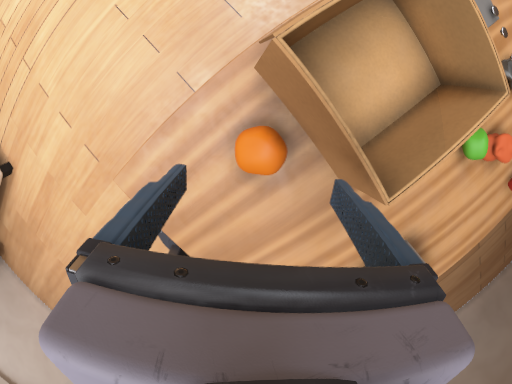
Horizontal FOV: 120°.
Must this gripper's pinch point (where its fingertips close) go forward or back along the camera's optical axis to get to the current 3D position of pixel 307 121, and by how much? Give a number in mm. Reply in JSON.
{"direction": "forward", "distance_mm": 43}

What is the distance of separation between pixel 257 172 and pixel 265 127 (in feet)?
0.190

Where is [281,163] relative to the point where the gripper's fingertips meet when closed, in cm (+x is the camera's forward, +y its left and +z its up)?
(9.5, -2.8, 2.9)

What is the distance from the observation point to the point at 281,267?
7.8 cm

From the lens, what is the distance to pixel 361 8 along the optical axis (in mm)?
246

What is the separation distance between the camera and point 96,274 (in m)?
0.061

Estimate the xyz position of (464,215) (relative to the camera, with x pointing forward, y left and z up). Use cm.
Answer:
(38.1, -44.1, -5.0)

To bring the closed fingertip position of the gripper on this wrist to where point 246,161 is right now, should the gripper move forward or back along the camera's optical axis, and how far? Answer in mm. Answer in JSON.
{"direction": "forward", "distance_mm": 91}

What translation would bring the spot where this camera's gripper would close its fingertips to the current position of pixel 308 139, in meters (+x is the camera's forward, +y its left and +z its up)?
(0.120, -0.069, 0.066)

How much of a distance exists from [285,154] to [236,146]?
62 millimetres

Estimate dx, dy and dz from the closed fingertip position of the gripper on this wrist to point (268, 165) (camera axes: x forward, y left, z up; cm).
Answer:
(8.7, -1.1, 2.6)

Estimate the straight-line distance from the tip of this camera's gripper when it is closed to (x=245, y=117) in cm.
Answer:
14.5

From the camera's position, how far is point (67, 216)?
123.7 cm

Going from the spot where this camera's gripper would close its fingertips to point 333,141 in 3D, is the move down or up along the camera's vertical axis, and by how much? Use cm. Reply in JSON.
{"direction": "up", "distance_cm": 4.2}

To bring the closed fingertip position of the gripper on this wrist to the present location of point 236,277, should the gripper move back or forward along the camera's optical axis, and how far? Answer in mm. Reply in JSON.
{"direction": "back", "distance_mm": 137}

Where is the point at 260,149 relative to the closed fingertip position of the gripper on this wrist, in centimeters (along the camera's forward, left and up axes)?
(7.9, -0.1, 4.4)

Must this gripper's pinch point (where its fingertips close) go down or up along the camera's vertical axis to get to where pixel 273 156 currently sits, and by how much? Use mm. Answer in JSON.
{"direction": "up", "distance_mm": 36}

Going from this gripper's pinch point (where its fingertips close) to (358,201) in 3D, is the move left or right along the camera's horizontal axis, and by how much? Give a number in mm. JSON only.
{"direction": "right", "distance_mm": 69}

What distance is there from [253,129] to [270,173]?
60mm

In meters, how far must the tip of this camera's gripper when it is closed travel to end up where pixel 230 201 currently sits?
0.165
